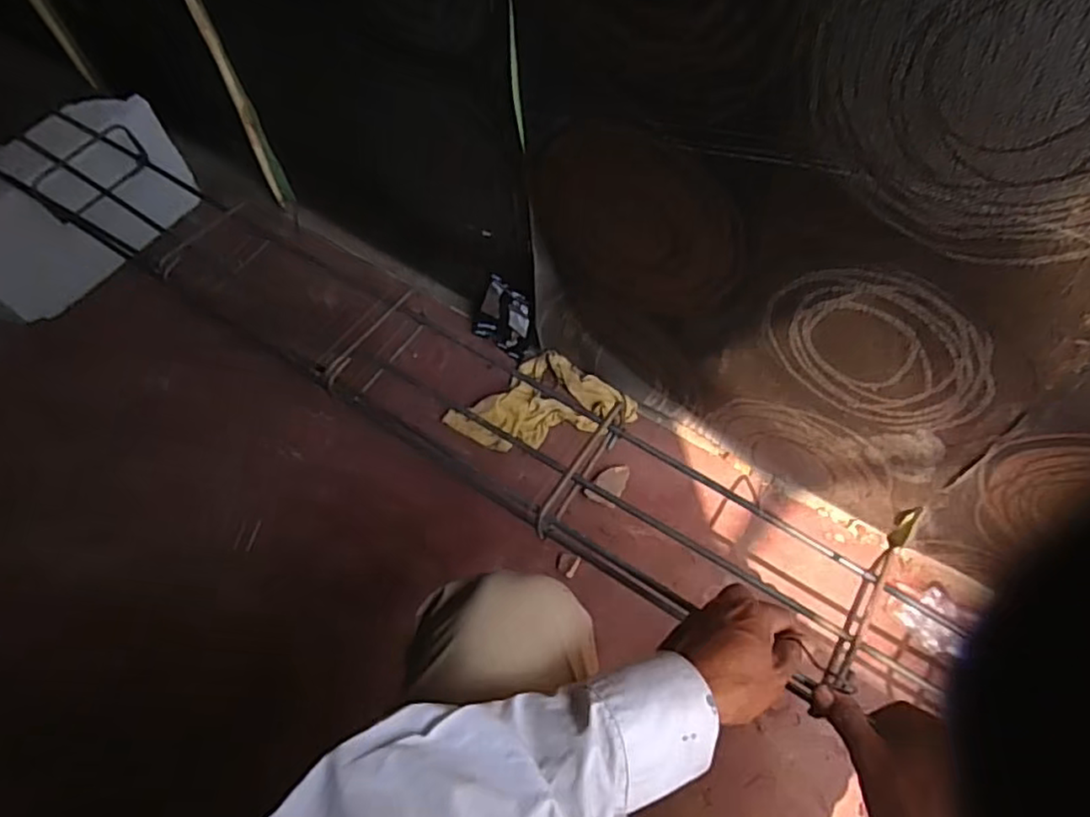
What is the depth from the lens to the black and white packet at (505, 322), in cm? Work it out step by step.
Opposite edges: (477, 309), (532, 343)
True span across the line of sight ≈ 9.4 cm
Span in pixels = √((532 - 477)² + (343 - 309)²) = 65 px
Focal length ≈ 670 px
Depth = focal length × true span / span in pixels = 670 × 9.4 / 65 = 96.9 cm
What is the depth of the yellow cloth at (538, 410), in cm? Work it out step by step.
Opposite edges: (447, 426), (607, 383)
True span across the line of sight ≈ 23.5 cm
Span in pixels = √((607 - 447)² + (426 - 383)²) = 166 px
Depth = focal length × true span / span in pixels = 670 × 23.5 / 166 = 94.8 cm
